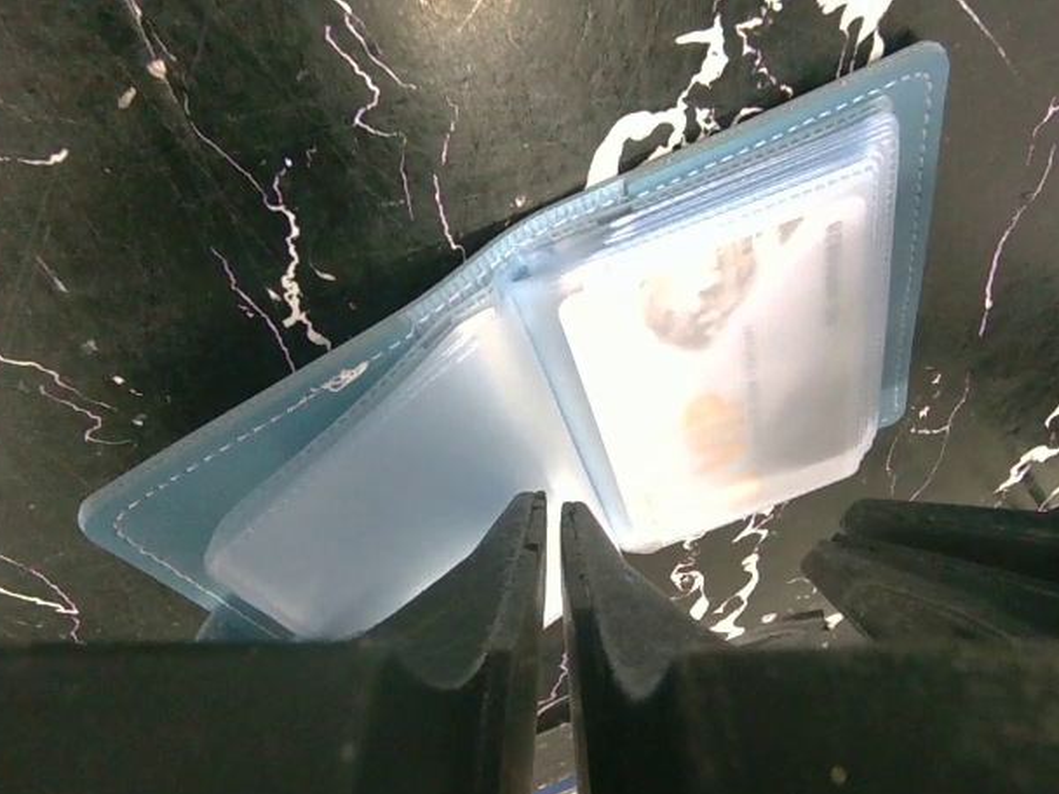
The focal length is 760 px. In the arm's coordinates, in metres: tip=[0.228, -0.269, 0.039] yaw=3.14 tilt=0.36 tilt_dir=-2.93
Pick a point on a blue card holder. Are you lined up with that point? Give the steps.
Blue card holder: pixel (408, 481)
Spot straight below the gripper: (535, 483)
Gap right in the image ≈ -0.025 m
Gap up in the image ≈ 0.015 m
Image right, in the arm's axes = (cos(yaw), sin(yaw)) = (cos(3.14), sin(3.14)) = (-1.000, 0.002)
Image up, in the arm's axes = (-sin(yaw), cos(yaw)) = (-0.002, -1.000)
Move = gap right × image right + gap up × image up = -0.025 × (-1.000, 0.002) + 0.015 × (-0.002, -1.000) = (0.025, -0.015) m
New position = tip + move = (0.228, -0.269) + (0.025, -0.015) = (0.253, -0.284) m
Distance to move = √(0.025² + (-0.015)²) = 0.029 m
Lined up (within 0.02 m)? 0.029 ≥ 0.02, so no
